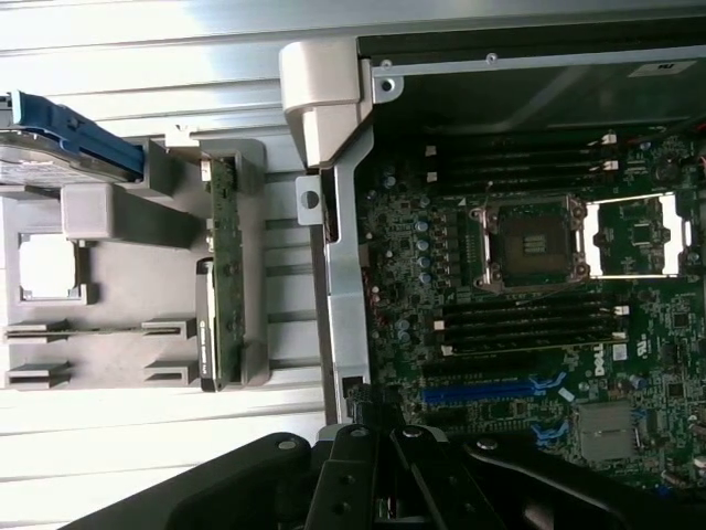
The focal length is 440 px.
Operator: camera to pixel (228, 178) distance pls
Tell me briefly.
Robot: Roughly 31.5 cm.
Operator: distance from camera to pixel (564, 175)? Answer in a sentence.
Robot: Its depth is about 35.2 cm.
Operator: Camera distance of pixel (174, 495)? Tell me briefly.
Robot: Looks like 7.9 cm.
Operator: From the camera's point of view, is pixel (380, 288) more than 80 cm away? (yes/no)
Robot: no
